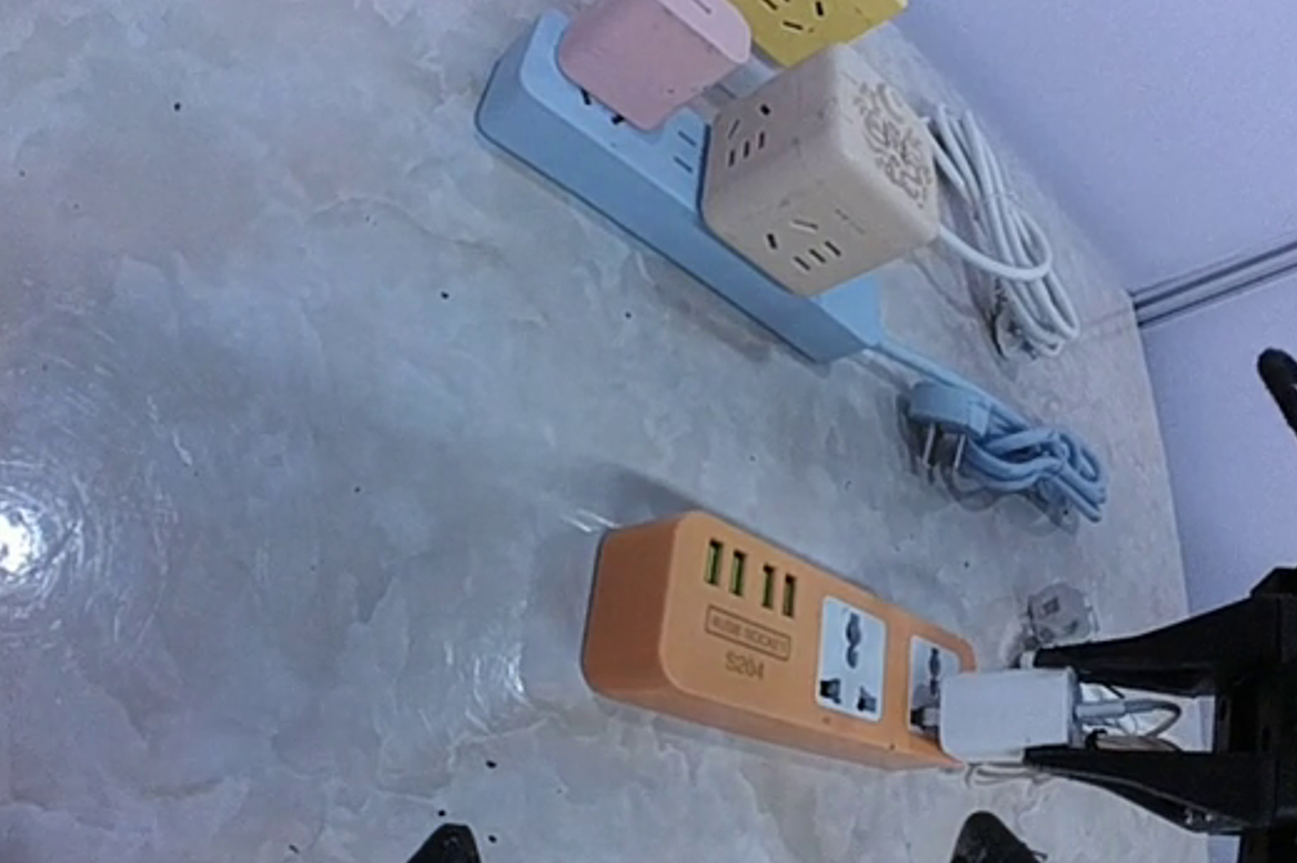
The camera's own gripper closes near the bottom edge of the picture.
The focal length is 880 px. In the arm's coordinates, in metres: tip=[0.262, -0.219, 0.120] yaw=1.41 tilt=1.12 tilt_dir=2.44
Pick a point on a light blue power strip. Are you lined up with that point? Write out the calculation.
Light blue power strip: pixel (639, 175)
Where the gripper would land if lowered straight down: (331, 818)
Gap right in the picture ≈ 0.062 m
Gap up in the picture ≈ 0.187 m
Picture right, in the arm's axes = (cos(yaw), sin(yaw)) = (cos(1.41), sin(1.41)) = (0.160, 0.987)
Picture up, in the arm's axes = (-sin(yaw), cos(yaw)) = (-0.987, 0.160)
Move = gap right * picture right + gap up * picture up = 0.062 * (0.160, 0.987) + 0.187 * (-0.987, 0.160) = (-0.175, 0.091) m
Goal = tip + move = (0.262, -0.219) + (-0.175, 0.091) = (0.087, -0.128) m
Distance to move = sqrt((-0.175)^2 + 0.091^2) = 0.197 m
Lined up (within 0.02 m)? 0.197 >= 0.02, so no
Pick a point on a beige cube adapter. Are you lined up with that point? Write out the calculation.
Beige cube adapter: pixel (816, 175)
Where the gripper would land if lowered straight down: (331, 818)
Gap right in the picture ≈ 0.089 m
Gap up in the picture ≈ 0.176 m
Picture right, in the arm's axes = (cos(yaw), sin(yaw)) = (cos(1.41), sin(1.41)) = (0.160, 0.987)
Picture up, in the arm's axes = (-sin(yaw), cos(yaw)) = (-0.987, 0.160)
Move = gap right * picture right + gap up * picture up = 0.089 * (0.160, 0.987) + 0.176 * (-0.987, 0.160) = (-0.159, 0.116) m
Goal = tip + move = (0.262, -0.219) + (-0.159, 0.116) = (0.103, -0.103) m
Distance to move = sqrt((-0.159)^2 + 0.116^2) = 0.197 m
Lined up (within 0.02 m)? 0.197 >= 0.02, so no
